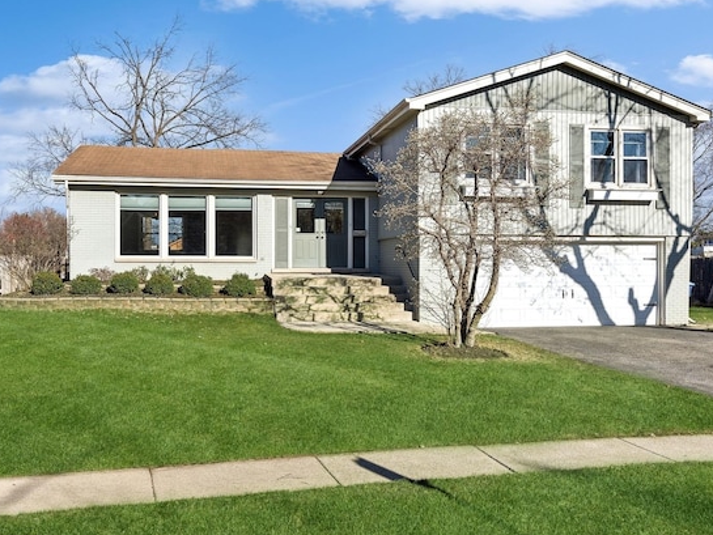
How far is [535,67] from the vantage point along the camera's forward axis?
51.3 ft

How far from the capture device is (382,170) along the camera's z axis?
37.3 feet

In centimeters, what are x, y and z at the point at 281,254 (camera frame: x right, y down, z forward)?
(-204, -36, 1810)

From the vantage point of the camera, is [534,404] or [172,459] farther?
[534,404]

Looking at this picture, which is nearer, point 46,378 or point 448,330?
point 46,378

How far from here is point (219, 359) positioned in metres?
9.73

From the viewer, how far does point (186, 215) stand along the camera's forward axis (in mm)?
17605

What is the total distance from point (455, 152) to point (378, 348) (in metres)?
3.49

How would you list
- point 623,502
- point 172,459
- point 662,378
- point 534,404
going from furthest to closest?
point 662,378
point 534,404
point 172,459
point 623,502

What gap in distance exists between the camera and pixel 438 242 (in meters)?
11.1

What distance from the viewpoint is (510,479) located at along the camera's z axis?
213 inches

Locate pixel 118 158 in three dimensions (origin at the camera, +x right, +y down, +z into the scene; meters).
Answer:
(-6.67, -3.04, 18.57)

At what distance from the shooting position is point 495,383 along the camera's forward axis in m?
8.78

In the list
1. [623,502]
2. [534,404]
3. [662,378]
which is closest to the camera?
[623,502]

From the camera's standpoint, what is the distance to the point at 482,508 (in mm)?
4720

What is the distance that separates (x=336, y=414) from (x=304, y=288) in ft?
28.7

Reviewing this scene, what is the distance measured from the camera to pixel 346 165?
65.6 feet

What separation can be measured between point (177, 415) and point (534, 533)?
4.12 m

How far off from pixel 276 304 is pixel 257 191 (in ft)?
13.6

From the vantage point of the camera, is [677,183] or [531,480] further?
[677,183]

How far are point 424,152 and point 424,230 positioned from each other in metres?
1.35

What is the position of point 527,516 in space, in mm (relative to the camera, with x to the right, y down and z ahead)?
(1185, 1719, 4589)

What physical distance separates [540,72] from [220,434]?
1266 cm
